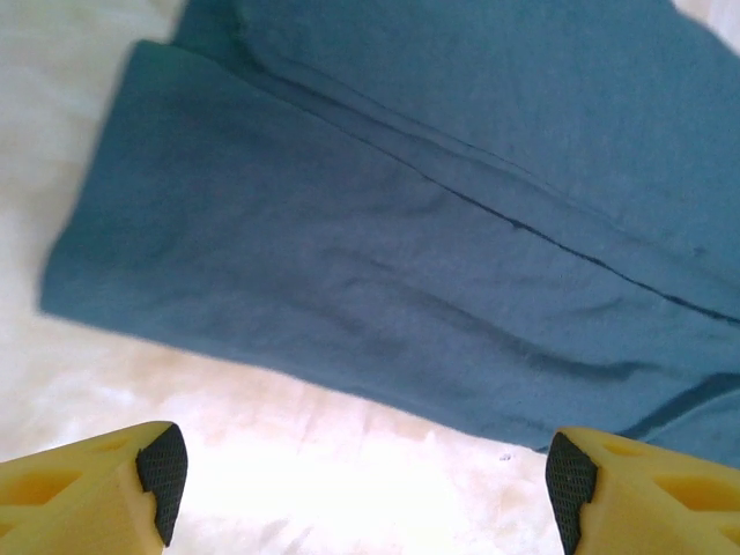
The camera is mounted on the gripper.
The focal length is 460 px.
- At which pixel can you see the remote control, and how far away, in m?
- I can't see the remote control here.
- Which one is more in the foreground, the spot at (578,224) or the spot at (209,327)? Reply in plain English.
- In the depth comparison of the spot at (578,224) and the spot at (209,327), the closer one is the spot at (209,327).
- What's the as-the-crow-flies distance from the spot at (236,39) to the spot at (258,488)? Round it. Reply in plain English.
- The vector from the spot at (236,39) to the spot at (258,488) has a length of 0.17 metres.
